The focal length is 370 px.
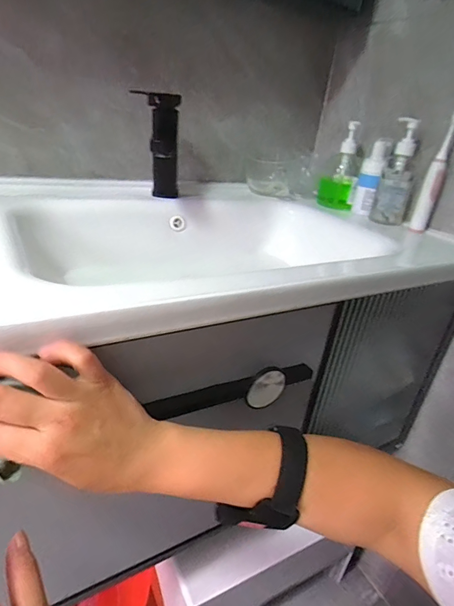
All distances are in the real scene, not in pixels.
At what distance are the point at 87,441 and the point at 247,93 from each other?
73.2 centimetres

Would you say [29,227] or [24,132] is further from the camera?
[24,132]

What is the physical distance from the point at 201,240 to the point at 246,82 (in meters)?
0.34

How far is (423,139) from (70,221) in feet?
2.00

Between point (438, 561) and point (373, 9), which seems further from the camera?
point (373, 9)

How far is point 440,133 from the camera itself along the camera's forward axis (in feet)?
2.00

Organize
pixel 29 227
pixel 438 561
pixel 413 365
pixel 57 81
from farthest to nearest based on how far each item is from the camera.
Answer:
pixel 413 365, pixel 57 81, pixel 29 227, pixel 438 561

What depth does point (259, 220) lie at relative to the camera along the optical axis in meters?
0.73

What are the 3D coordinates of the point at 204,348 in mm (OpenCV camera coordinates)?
(-27, 55, 454)

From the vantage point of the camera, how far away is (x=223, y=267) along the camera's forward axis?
2.389 ft

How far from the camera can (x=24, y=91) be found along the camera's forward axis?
586 millimetres

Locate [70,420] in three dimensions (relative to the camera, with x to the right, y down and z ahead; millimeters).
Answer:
(-108, 81, 259)

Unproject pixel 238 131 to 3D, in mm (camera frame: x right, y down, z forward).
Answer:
(23, -353, 771)

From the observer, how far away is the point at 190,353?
0.46 m

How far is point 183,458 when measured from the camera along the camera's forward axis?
290 millimetres

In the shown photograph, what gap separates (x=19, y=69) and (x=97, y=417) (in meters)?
0.58

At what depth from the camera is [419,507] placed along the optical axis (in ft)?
0.98

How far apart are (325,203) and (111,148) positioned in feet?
1.49

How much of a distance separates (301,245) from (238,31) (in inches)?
16.52

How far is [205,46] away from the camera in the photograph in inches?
26.57

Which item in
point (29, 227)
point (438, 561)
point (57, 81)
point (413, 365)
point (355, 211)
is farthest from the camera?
point (355, 211)

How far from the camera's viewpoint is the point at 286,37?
2.463 feet

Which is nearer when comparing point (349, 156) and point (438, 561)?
point (438, 561)
